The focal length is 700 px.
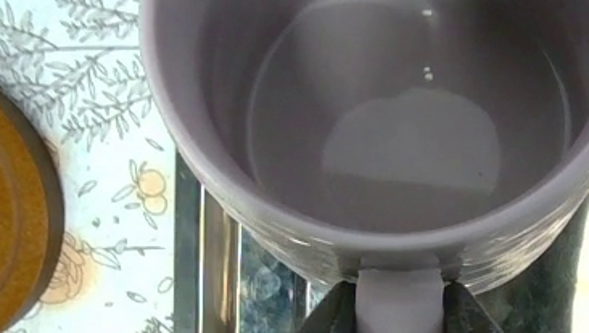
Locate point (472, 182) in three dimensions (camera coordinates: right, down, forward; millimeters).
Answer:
(41, 4, 158)

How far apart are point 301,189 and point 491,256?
0.06 metres

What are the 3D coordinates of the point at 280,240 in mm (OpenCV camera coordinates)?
(-2, 14, 129)

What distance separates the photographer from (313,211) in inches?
6.53

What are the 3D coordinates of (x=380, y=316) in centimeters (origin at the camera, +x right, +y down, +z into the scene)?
(1.5, 2.6, 11.7)

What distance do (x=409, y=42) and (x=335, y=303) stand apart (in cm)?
7.2

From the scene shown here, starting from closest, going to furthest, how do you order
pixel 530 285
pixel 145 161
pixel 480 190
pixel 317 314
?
pixel 317 314 < pixel 480 190 < pixel 530 285 < pixel 145 161

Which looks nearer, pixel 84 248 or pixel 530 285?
pixel 530 285

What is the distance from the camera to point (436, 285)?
0.12m

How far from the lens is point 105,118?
26.3 centimetres

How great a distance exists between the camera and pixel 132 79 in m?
0.26

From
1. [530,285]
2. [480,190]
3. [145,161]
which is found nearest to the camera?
[480,190]

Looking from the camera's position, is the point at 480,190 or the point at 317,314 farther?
the point at 480,190

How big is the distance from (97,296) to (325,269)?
0.16 m

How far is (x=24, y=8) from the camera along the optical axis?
267 mm

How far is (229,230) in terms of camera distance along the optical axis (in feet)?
0.83

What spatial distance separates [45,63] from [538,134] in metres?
0.18

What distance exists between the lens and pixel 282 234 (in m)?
0.12

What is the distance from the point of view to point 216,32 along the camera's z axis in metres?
0.15

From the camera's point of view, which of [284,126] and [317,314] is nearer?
[317,314]

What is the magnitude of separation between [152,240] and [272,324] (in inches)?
2.11

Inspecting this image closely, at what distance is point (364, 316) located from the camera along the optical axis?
0.12 meters

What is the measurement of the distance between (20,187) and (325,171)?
138 mm
